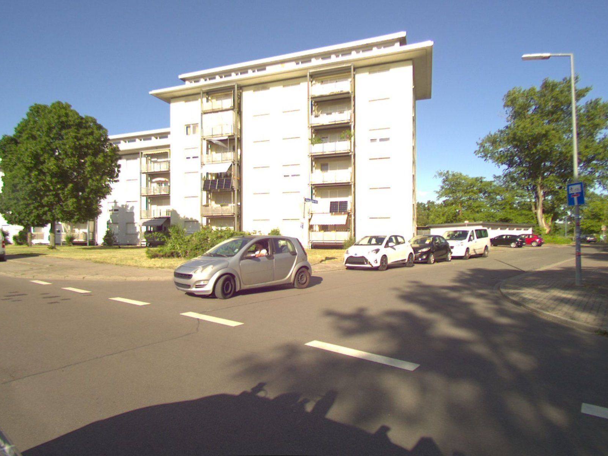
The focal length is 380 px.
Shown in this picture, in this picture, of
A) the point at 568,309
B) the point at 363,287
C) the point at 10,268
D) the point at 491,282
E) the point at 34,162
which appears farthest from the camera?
the point at 34,162

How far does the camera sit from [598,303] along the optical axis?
8154mm

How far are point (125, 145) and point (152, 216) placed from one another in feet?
40.1

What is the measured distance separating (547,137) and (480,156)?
11269 millimetres

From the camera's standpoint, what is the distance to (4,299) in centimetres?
785

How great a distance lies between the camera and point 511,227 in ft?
169

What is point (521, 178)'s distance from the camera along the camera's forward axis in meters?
60.8

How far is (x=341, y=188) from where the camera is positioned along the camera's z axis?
37.9 metres

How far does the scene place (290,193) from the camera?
39.4 meters

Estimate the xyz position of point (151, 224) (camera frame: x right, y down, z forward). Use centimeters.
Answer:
(-1796, -47, 4354)

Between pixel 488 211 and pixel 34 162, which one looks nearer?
pixel 34 162

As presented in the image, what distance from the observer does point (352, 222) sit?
117ft

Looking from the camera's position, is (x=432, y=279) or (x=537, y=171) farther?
(x=537, y=171)

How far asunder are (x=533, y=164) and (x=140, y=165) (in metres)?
55.0

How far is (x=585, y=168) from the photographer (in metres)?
57.1

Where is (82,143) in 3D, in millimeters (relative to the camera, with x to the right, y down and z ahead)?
(-16773, -6239, 27522)

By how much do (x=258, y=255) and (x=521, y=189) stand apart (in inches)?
2454

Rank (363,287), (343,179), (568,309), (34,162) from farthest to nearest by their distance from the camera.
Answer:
(343,179), (34,162), (363,287), (568,309)

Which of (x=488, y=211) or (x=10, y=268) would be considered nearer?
(x=10, y=268)

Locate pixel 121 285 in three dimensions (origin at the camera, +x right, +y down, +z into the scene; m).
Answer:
(-5.18, 1.58, 10.43)

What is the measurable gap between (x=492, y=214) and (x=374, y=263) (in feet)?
172

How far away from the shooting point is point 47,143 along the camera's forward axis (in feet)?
88.6

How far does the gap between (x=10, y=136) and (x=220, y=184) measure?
60.0ft
